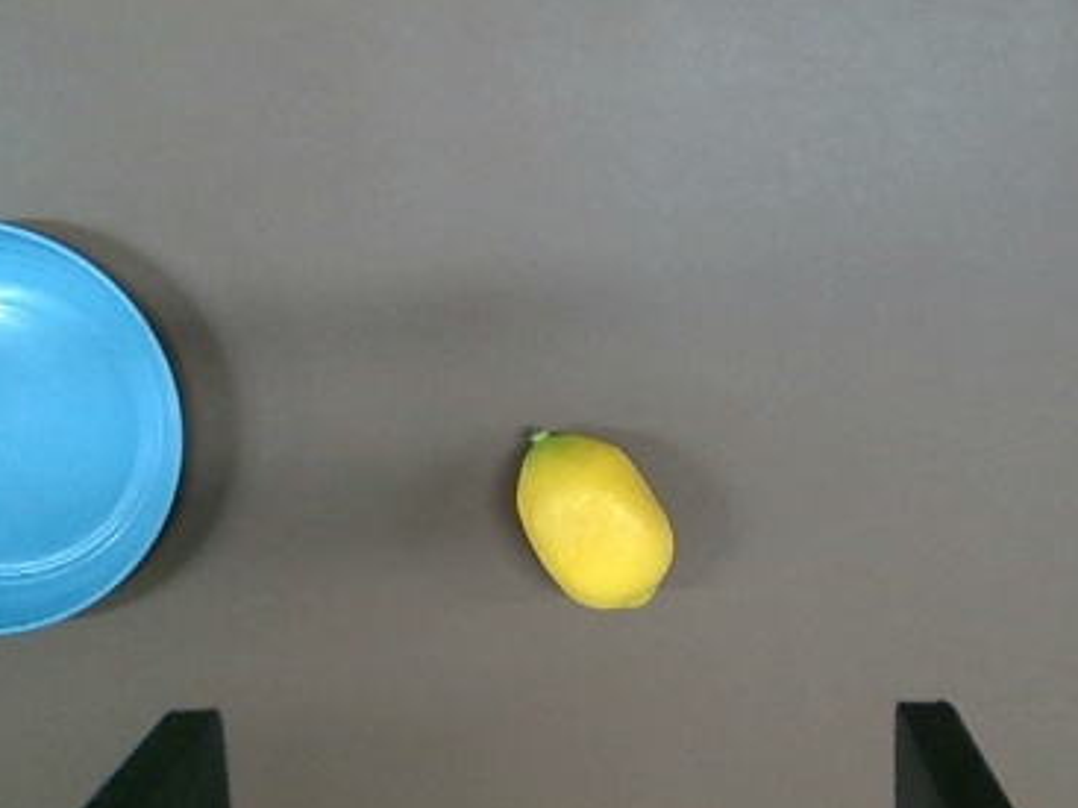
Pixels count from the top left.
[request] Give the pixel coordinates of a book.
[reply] No book in view, so I can't say.
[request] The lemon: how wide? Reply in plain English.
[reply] Side to side, the width of the lemon is about 2.4in.
